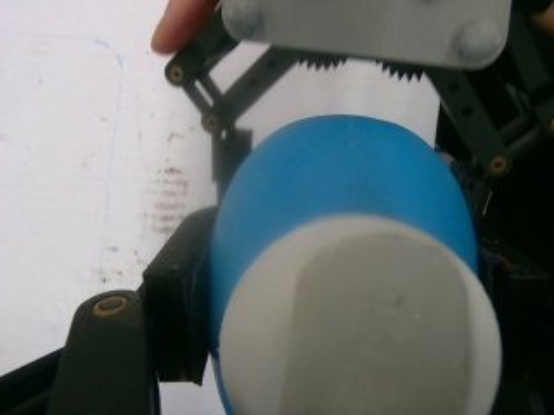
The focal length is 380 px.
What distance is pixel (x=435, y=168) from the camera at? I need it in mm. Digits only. 73
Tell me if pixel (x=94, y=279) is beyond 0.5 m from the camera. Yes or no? No.
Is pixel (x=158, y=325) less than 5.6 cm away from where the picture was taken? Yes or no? No.
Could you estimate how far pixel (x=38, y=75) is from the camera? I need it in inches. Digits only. 14.6
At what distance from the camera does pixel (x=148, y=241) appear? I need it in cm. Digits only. 36.3
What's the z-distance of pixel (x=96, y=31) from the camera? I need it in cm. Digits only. 36.5
